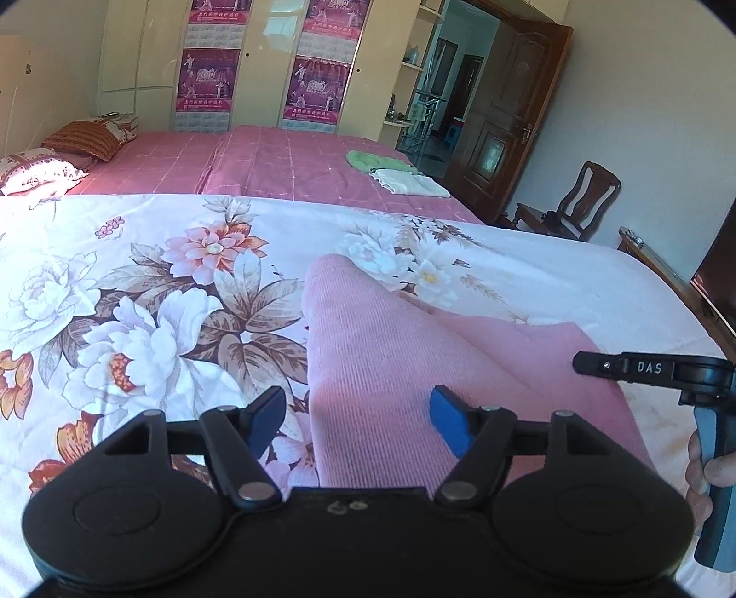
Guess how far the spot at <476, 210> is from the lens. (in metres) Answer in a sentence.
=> I'd say 2.92 metres.
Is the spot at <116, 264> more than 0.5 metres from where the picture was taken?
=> No.
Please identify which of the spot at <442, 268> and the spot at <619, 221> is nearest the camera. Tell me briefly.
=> The spot at <442, 268>.
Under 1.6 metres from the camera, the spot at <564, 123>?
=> No.
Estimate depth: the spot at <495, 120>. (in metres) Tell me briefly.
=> Roughly 2.63 metres from the viewpoint.
